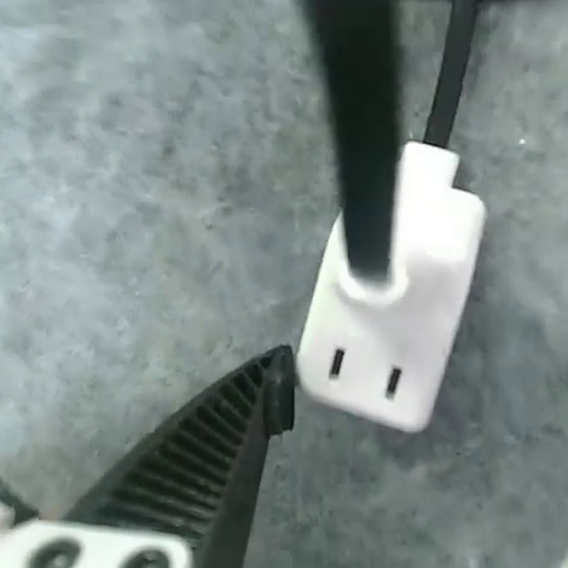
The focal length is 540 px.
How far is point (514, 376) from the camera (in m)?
0.12
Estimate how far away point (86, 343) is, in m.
0.14
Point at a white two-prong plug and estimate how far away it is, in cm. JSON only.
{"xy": [375, 345], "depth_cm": 11.1}
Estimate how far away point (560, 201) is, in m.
0.12
